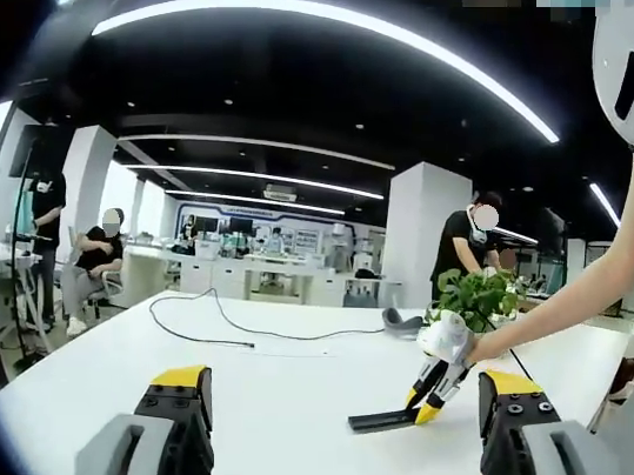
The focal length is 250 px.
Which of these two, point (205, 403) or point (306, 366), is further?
point (306, 366)

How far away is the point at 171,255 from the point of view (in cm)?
263.6

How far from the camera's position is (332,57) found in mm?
1631

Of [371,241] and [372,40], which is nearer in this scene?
[372,40]

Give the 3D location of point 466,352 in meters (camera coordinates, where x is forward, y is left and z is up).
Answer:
(0.296, -0.221, -0.173)

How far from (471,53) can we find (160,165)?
17.720ft

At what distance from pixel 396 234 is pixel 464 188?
4.161ft

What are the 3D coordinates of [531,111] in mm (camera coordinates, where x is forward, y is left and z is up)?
(1274, -1704, 1104)

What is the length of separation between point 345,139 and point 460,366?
124.82 inches

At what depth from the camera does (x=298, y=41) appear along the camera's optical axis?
4.883ft

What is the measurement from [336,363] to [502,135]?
279.4cm

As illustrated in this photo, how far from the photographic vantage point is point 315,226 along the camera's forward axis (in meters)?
5.302

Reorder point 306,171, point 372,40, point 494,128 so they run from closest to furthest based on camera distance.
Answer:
point 372,40, point 494,128, point 306,171

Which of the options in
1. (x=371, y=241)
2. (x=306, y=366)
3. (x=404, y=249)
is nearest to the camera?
(x=306, y=366)

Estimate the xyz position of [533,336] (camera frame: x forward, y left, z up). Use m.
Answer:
(0.241, -0.316, -0.146)

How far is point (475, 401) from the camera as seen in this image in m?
0.354

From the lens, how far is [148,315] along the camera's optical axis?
0.670 metres

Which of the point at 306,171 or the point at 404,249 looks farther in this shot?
the point at 306,171

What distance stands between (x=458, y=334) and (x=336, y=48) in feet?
6.659

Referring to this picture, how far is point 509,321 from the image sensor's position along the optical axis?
561 millimetres

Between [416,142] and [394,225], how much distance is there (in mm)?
1407

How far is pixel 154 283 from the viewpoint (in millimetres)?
2672

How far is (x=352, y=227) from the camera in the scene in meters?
5.260
